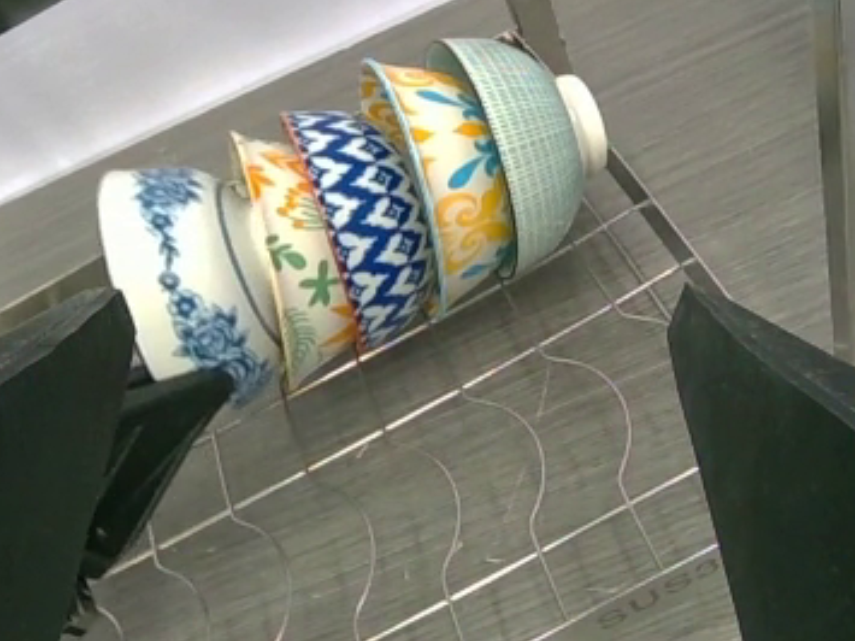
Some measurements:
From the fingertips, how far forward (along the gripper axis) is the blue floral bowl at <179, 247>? 152 mm
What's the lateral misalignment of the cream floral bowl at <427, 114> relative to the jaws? right 9 mm
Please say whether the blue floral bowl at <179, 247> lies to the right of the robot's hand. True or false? false
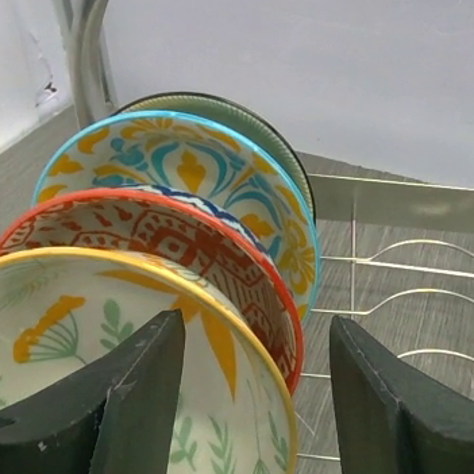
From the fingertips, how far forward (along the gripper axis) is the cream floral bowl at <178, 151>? 104 mm
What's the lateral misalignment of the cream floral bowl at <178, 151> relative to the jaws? left 35 mm
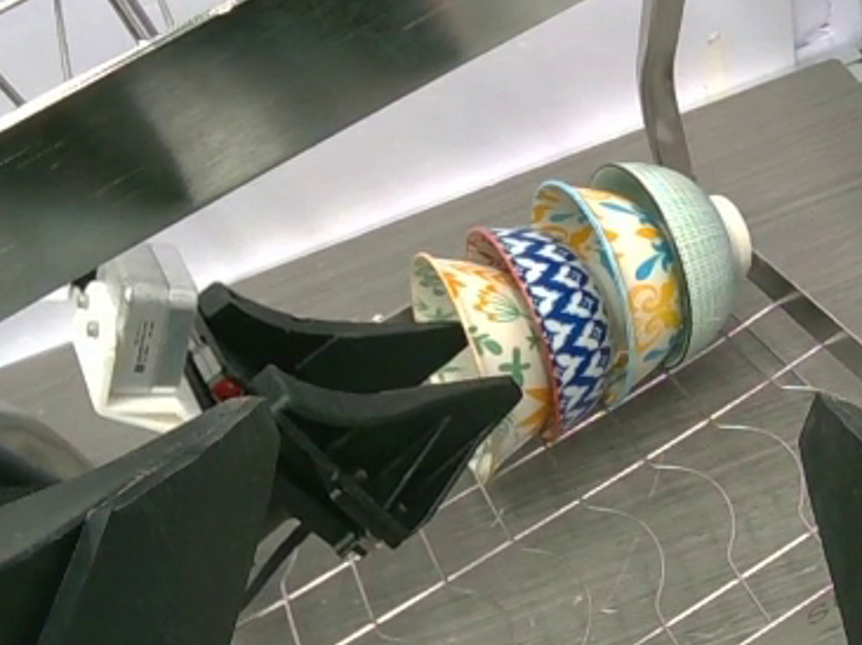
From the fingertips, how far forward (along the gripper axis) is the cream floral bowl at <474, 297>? 196 mm
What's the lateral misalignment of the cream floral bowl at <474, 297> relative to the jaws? left 32 mm
